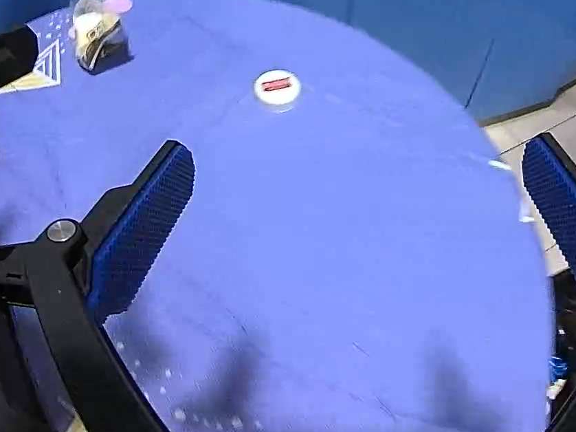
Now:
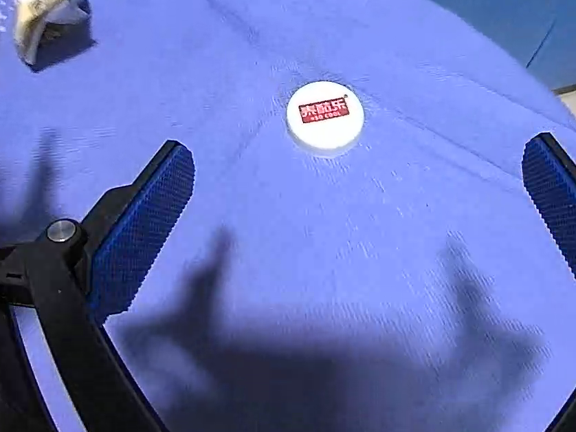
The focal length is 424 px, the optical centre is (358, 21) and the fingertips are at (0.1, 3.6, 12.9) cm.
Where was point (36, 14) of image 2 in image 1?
[92, 39]
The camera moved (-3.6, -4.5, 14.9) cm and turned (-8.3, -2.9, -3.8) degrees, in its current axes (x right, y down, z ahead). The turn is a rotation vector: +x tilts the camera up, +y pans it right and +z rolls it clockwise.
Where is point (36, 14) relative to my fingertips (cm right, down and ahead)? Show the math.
Match in image 1: (92, 39)
Lens distortion: too large to triangulate
Depth by eye ≈ 18.7 cm
Right of the camera ≈ -18.1 cm
Down from the camera ≈ -0.4 cm
From the fingertips = (right, down, depth) - fingertips = (-18.1, -0.4, 18.7) - (0.1, 3.6, 12.9) = (-18.2, -4.0, 5.8) cm
Is that point where the fingertips would close? no
